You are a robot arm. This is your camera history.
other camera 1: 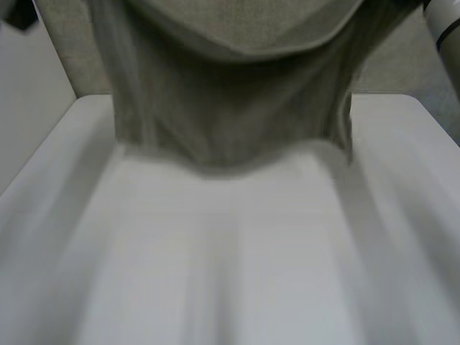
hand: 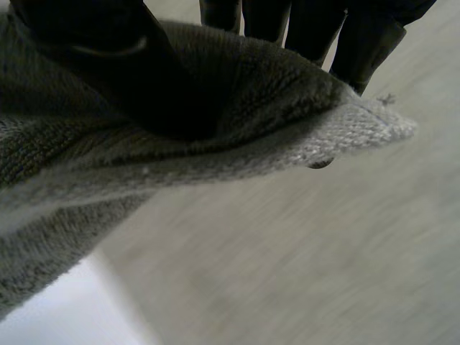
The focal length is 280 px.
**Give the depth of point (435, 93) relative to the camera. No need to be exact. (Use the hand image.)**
53 centimetres.

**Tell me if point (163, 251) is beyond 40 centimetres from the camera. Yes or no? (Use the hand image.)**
Yes.

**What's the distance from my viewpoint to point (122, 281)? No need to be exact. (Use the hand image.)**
57 centimetres.

